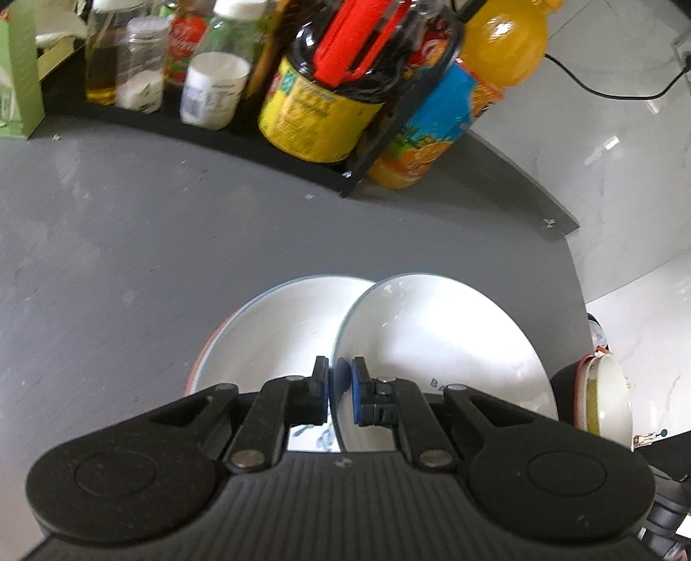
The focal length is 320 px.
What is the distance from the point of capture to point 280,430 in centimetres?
7.2

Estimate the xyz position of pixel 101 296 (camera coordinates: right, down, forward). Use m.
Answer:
(-0.166, 0.006, 0.176)

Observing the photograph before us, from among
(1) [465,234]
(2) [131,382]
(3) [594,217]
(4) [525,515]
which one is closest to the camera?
(4) [525,515]

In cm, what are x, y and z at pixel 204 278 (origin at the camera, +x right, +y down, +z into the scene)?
(-10.0, -0.7, 21.9)

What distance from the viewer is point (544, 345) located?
401 mm

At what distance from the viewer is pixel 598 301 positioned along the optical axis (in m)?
0.945

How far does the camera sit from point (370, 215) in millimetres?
322

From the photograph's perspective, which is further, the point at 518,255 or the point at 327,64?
the point at 518,255

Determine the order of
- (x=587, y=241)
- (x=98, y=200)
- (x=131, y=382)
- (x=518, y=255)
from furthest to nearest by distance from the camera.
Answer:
1. (x=587, y=241)
2. (x=518, y=255)
3. (x=98, y=200)
4. (x=131, y=382)

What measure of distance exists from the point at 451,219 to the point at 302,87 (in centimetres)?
25.5

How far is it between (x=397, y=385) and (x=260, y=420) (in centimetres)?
4.7

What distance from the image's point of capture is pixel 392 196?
0.351m

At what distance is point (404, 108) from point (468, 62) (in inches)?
3.09

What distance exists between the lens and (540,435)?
61 mm

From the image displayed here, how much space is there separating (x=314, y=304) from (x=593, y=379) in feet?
0.981

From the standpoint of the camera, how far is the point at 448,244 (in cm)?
36.6

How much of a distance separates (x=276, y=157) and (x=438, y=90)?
0.159 meters

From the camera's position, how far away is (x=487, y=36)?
7.14 inches

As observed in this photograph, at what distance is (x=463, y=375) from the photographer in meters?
0.199

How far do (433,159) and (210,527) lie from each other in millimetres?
344

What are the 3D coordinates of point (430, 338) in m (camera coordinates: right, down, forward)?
(0.057, 0.033, 0.200)

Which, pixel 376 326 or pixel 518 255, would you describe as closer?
pixel 376 326
